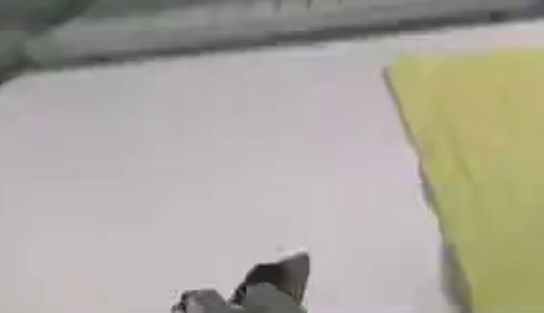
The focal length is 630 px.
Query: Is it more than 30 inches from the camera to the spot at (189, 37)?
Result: Yes
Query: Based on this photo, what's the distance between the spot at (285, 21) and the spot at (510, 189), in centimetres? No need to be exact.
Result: They're about 81 centimetres apart.
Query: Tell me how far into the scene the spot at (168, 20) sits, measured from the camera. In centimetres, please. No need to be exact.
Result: Estimated at 118 centimetres.
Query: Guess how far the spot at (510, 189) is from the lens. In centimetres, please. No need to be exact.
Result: Around 33 centimetres.
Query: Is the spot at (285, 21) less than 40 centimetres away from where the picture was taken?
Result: No
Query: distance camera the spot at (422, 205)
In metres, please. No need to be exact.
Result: The depth is 0.34 metres.
